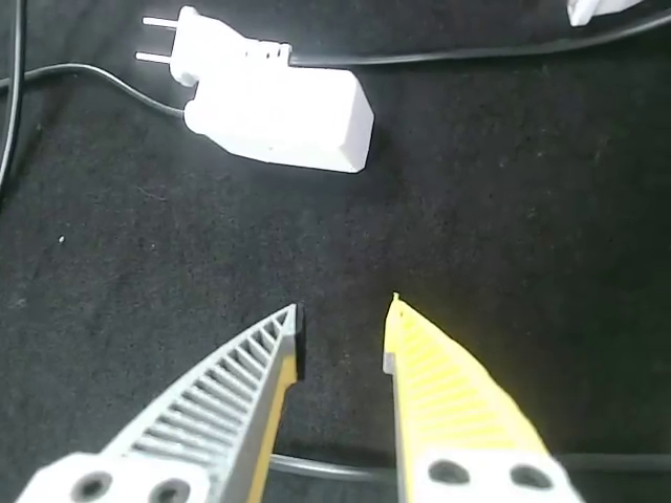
Taking depth into account, the surface at column 46, row 257 and the surface at column 305, row 135 are 166 mm apart.
The picture puts the surface at column 305, row 135 at a depth of 170 mm.
In camera coordinates, the surface at column 383, row 312 has a depth of 189 mm.
The surface at column 46, row 257 has a depth from the camera of 248 mm.
The vector from the surface at column 534, row 387 to the surface at column 383, row 312 has a length of 60 mm.
